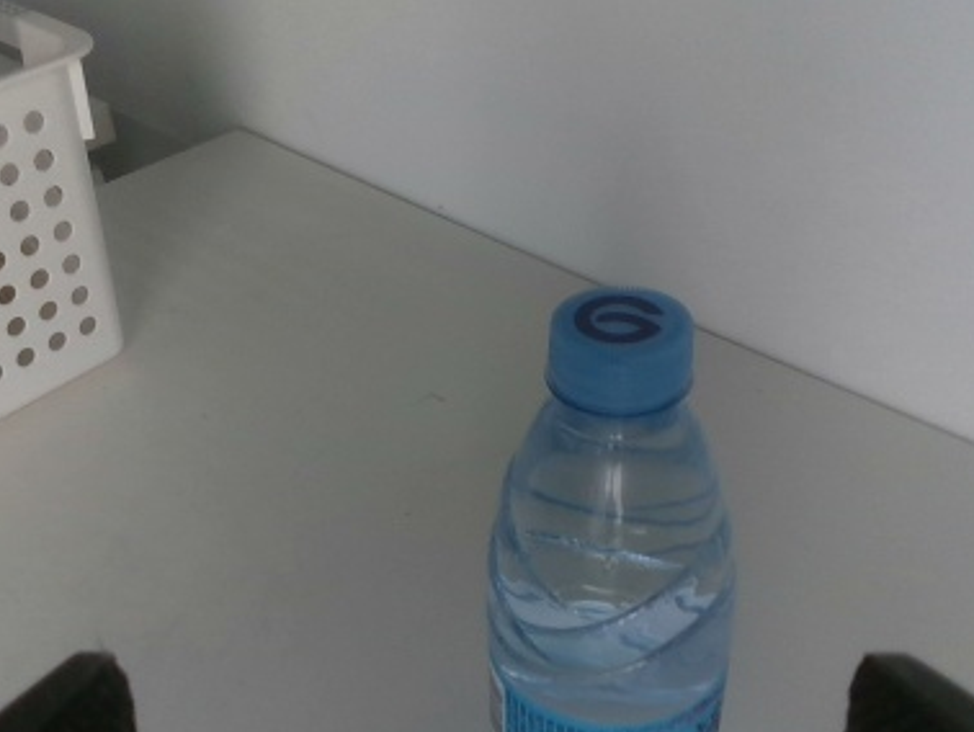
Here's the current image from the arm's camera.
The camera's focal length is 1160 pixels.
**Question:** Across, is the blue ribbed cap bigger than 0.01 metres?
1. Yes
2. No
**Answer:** 1

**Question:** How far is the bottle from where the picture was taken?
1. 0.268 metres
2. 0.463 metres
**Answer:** 1

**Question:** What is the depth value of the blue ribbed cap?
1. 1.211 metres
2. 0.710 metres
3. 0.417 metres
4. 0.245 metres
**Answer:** 4

